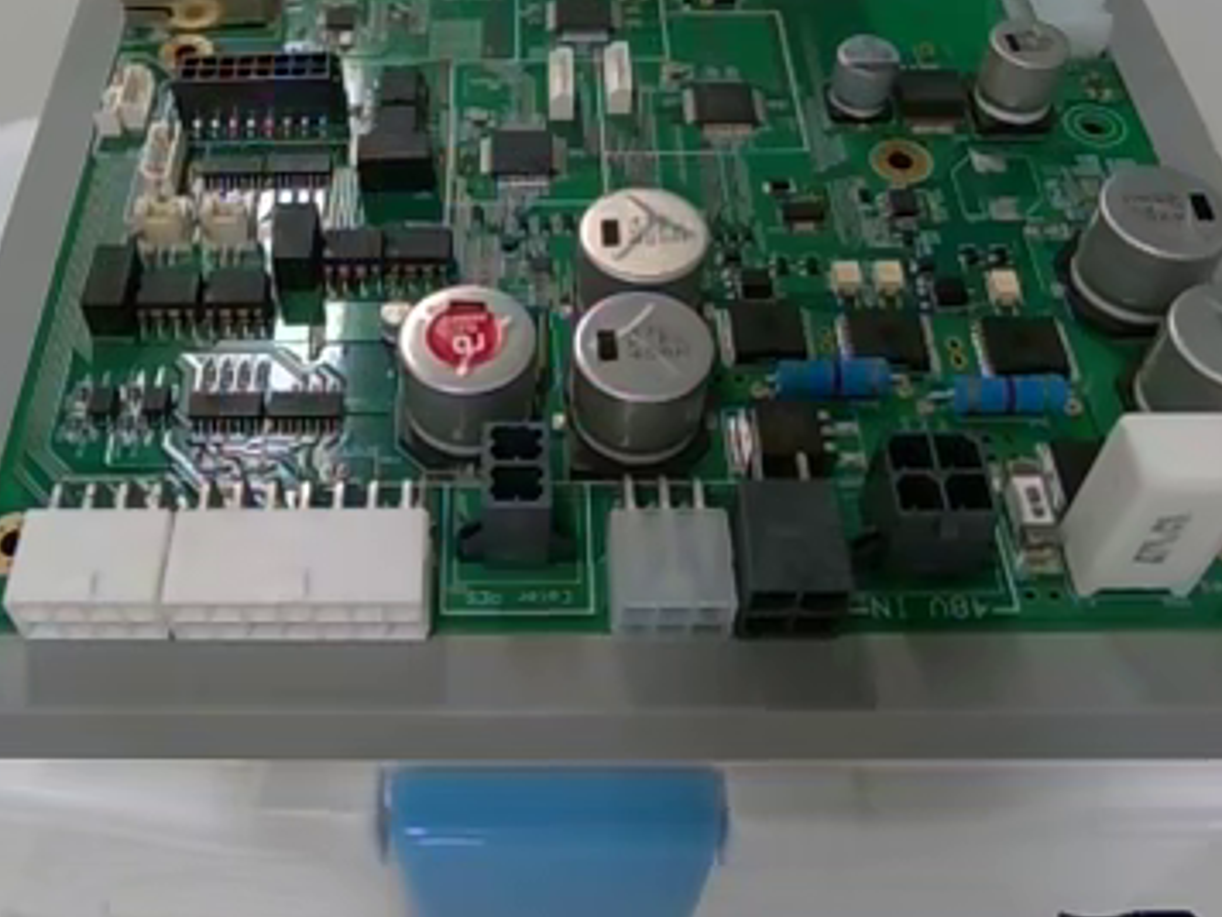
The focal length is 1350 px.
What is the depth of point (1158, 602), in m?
0.165
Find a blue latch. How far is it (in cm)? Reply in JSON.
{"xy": [544, 850], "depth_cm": 20.0}
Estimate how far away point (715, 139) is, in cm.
22.0
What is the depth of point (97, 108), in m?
0.229
